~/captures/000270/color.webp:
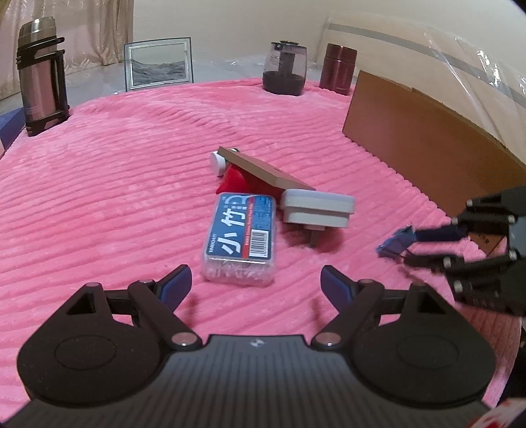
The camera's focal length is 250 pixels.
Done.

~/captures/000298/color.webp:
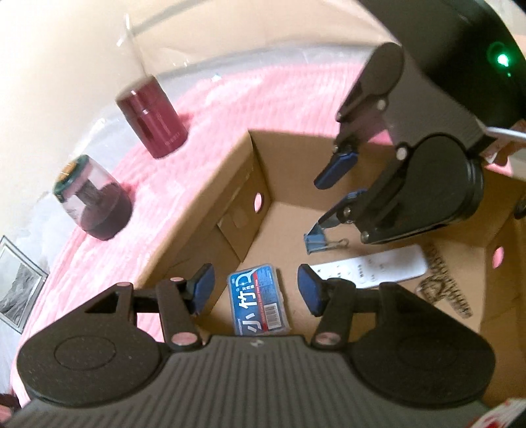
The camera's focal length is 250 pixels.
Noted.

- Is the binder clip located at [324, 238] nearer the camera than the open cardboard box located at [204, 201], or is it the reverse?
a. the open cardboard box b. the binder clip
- a
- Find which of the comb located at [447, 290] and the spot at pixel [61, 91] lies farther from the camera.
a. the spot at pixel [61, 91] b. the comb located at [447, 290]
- a
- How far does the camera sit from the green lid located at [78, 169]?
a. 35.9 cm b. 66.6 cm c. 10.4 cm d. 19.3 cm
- a
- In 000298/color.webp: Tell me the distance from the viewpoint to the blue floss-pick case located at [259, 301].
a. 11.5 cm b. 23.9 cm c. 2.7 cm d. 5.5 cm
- b
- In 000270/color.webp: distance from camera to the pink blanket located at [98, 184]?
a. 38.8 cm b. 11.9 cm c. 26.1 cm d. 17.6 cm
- c
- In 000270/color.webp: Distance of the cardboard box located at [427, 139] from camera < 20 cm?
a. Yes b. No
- b
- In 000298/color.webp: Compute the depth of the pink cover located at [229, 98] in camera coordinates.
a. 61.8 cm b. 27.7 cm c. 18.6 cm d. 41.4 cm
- a
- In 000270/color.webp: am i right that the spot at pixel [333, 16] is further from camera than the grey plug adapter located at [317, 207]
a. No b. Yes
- b
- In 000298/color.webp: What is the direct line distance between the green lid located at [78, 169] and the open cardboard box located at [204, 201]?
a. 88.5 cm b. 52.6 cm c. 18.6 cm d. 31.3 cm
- d
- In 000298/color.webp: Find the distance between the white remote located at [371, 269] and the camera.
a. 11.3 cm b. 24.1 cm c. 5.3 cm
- b
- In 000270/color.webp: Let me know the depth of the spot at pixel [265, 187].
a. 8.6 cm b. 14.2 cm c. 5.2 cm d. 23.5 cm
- d
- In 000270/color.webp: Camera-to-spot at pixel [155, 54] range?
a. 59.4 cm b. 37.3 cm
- a
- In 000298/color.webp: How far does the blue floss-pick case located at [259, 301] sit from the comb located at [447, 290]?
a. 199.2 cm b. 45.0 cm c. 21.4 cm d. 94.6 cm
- c
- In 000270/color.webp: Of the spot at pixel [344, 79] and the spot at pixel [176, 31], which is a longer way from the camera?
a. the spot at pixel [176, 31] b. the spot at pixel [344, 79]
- a
